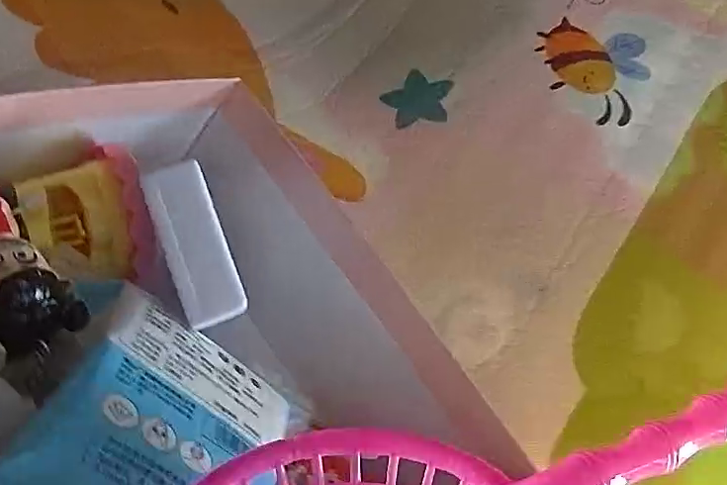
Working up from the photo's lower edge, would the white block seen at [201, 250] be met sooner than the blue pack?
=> No
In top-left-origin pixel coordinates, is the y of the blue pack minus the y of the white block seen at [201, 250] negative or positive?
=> Positive
